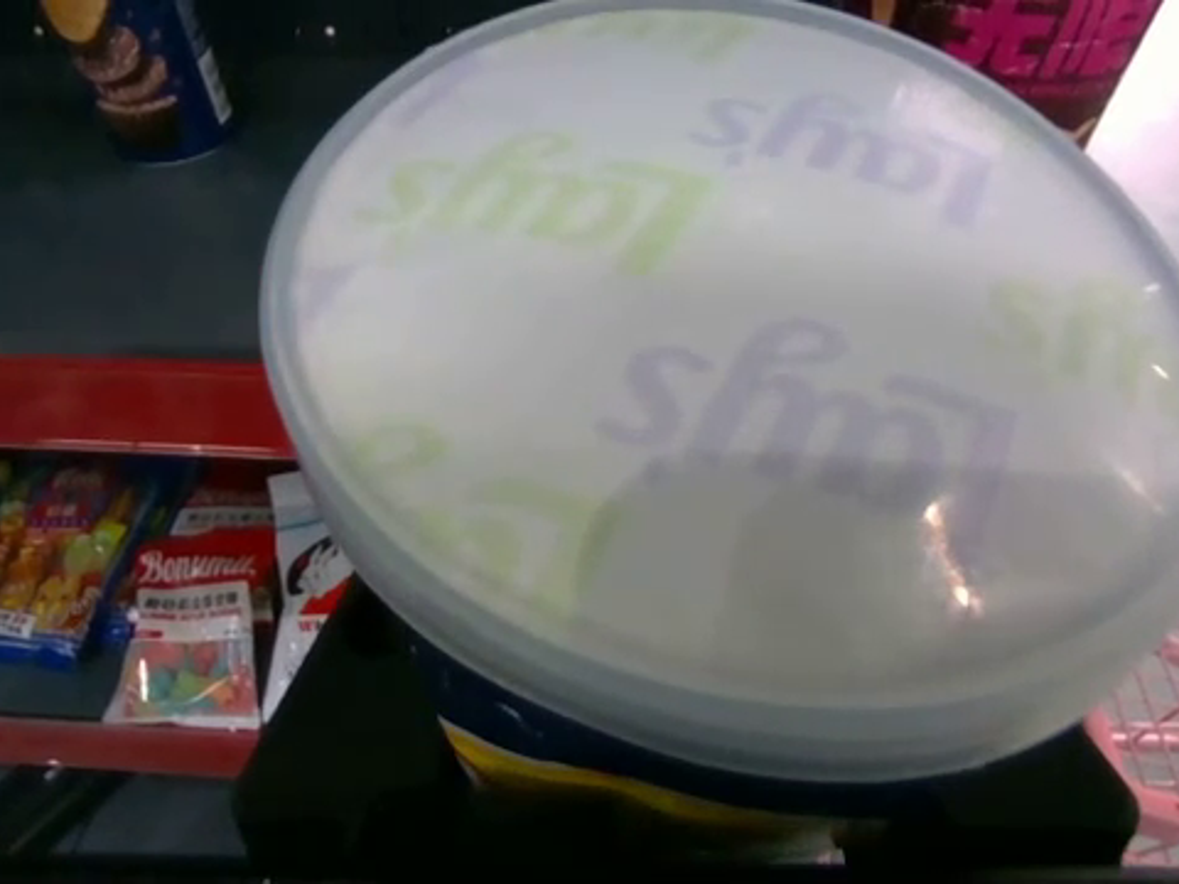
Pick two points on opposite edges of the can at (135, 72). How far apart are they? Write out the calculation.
Physical size ≈ 6.2 cm
Edge pixels: (92, 90), (207, 42)
Size in pixels = √((207 - 92)² + (90 - 42)²) = 125 px
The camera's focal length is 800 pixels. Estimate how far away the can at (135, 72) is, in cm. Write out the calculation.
Distance from the camera = focal length · physical size / size in pixels = 800 · 6.2 / 125 = 39.7 cm
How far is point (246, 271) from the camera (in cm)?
35.7
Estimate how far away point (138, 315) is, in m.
0.335
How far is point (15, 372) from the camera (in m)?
0.321
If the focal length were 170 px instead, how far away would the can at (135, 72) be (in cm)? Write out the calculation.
Distance from the camera = focal length · physical size / size in pixels = 170 · 6.2 / 125 = 8.4 cm
